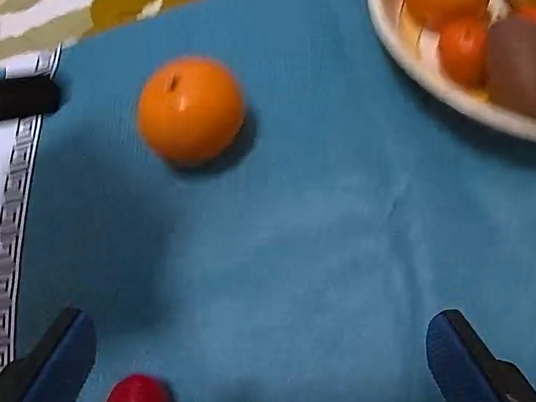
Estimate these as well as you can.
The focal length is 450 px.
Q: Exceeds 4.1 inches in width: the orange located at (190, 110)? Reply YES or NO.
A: NO
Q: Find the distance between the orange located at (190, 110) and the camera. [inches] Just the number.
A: 8.8
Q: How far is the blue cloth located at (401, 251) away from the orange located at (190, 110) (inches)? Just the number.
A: 5.0
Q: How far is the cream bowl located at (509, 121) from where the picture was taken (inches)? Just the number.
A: 7.4
